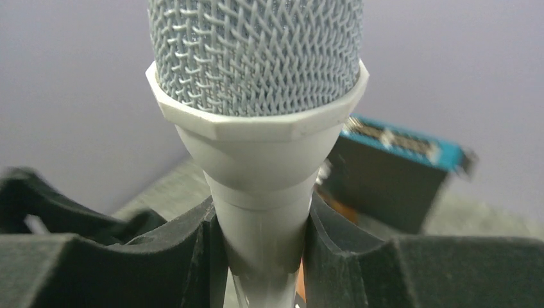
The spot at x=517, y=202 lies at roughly 611 mm from the camera.
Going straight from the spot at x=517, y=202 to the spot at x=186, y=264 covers 781 mm.
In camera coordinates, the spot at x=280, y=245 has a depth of 96 mm.
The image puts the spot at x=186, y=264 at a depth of 68 mm.
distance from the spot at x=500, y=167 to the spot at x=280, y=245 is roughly 686 mm
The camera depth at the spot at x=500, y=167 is 589 mm.
